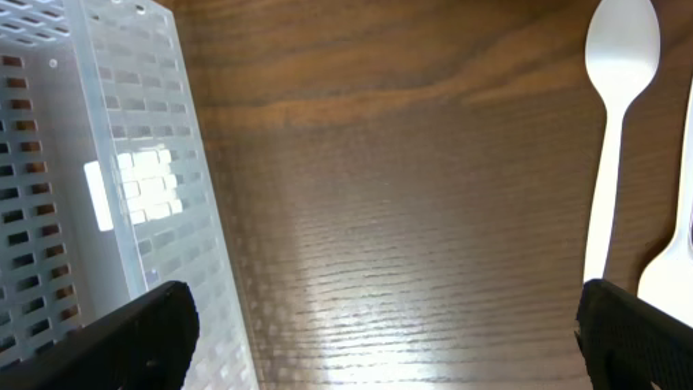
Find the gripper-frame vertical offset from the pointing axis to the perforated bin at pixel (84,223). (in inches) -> 3.5 inches down
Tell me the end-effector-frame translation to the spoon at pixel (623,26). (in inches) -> 5.1 inches right, then 1.4 inches up, then 6.6 inches forward
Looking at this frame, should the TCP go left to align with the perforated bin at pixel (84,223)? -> yes
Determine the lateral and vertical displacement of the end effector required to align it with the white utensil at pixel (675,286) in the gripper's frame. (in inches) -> 6.2 inches right, then 3.5 inches down
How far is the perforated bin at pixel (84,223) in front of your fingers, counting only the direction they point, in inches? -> 6.7 inches
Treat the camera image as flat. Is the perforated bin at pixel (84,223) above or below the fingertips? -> above
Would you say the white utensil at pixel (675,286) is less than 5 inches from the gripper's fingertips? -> no
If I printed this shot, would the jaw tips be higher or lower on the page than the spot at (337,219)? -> lower
